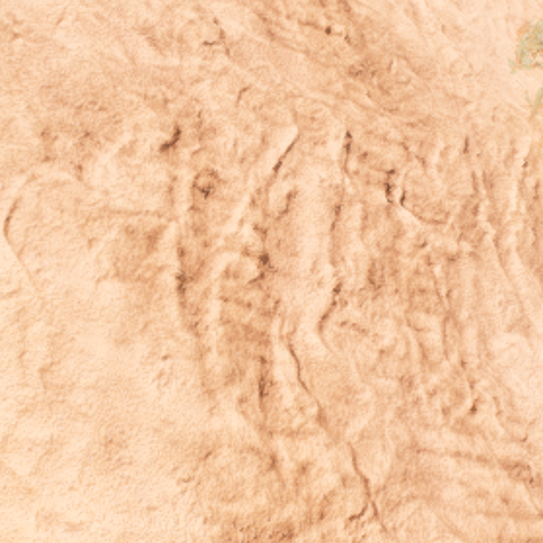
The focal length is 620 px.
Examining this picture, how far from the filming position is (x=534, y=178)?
2849 mm

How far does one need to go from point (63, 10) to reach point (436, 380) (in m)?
1.56

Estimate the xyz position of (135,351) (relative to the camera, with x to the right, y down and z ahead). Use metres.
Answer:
(-0.33, 0.18, 1.46)

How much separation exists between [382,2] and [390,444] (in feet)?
5.96

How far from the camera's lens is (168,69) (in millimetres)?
1818

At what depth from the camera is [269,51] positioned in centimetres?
213

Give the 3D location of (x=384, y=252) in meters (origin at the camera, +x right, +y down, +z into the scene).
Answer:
(0.34, -0.08, 2.09)

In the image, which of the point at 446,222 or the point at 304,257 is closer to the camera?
the point at 304,257

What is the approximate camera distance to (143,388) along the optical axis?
1.45 m

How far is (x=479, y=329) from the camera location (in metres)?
2.28

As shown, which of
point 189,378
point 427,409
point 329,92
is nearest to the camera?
point 189,378

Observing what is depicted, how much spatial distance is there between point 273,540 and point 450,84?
202cm

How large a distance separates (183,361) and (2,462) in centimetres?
47

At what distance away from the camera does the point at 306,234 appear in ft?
6.30

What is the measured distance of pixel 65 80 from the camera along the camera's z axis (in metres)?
1.57

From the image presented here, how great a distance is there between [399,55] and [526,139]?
74cm

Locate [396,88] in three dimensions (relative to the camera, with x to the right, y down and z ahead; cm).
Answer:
(48, -73, 249)

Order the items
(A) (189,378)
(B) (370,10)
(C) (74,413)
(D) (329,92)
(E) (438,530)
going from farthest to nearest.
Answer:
(B) (370,10), (D) (329,92), (E) (438,530), (A) (189,378), (C) (74,413)

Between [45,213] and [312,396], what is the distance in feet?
2.75

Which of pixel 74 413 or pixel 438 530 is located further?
pixel 438 530

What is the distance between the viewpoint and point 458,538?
1.88m

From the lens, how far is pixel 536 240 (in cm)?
270
